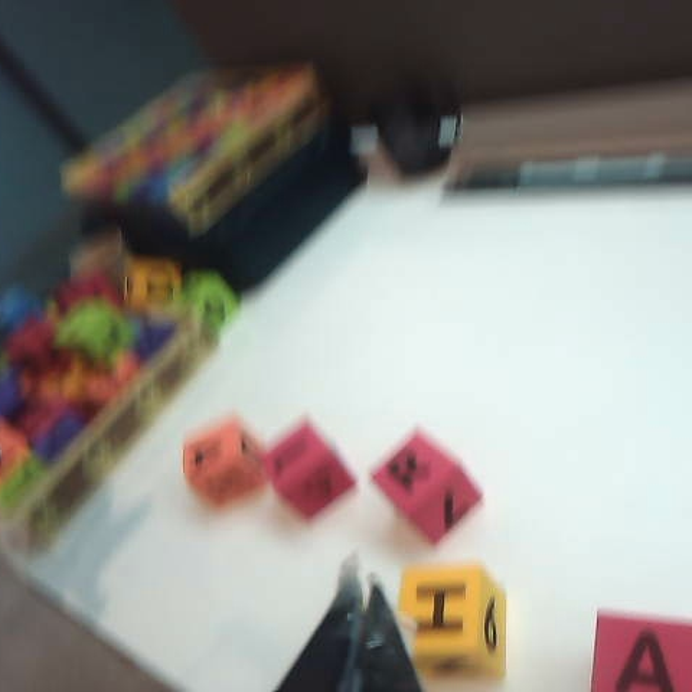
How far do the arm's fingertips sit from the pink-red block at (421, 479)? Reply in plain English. Estimated at 34.6 cm.
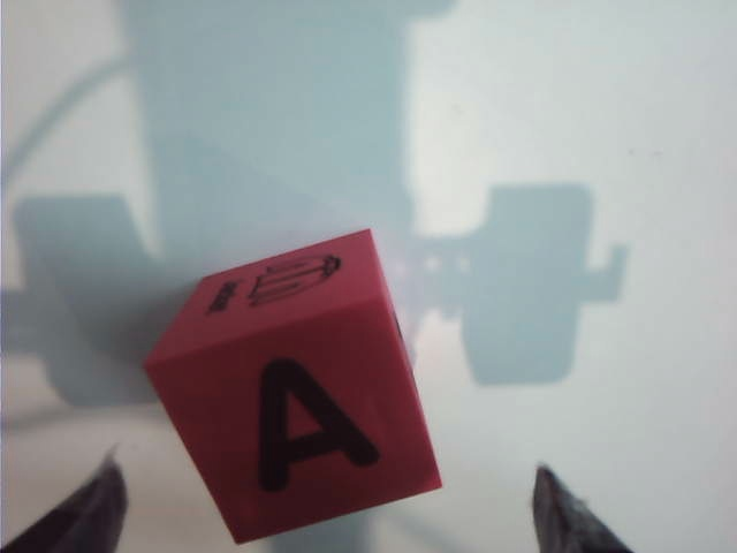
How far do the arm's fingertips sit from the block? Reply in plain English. Estimated at 2.2 cm.
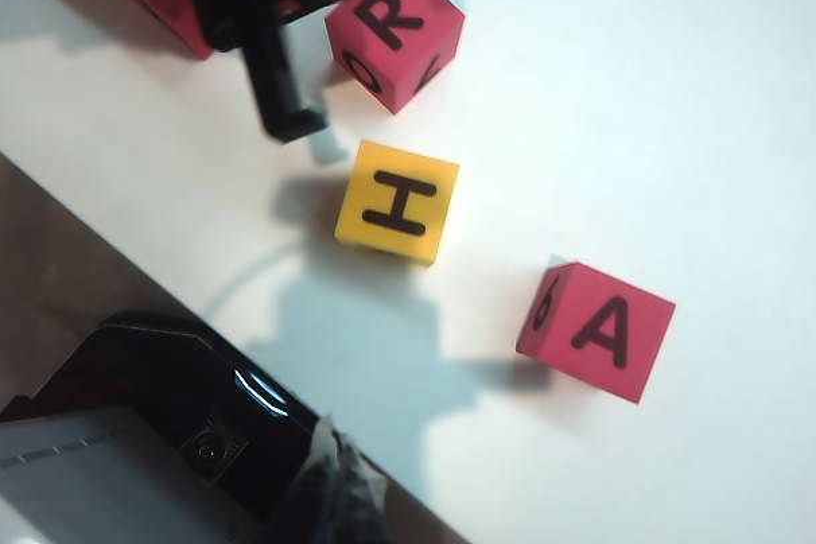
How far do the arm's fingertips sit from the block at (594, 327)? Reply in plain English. Estimated at 21.6 cm.
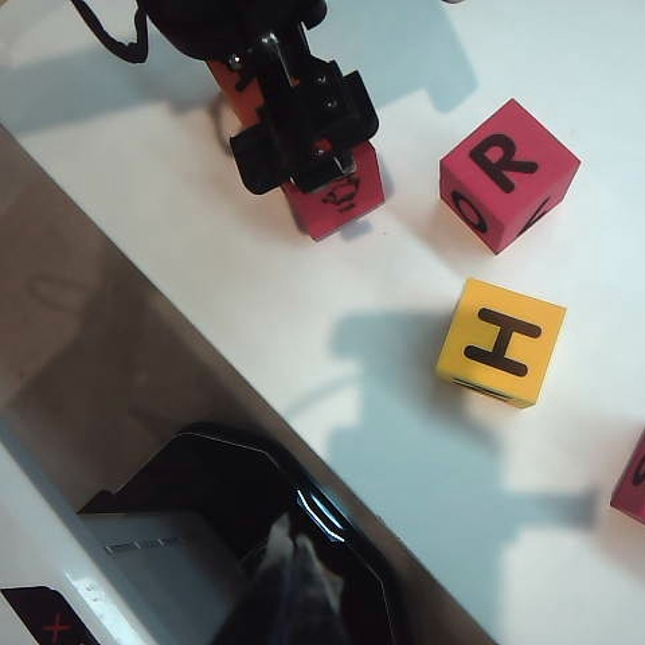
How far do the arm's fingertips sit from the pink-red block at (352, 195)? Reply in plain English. Estimated at 26.8 cm.
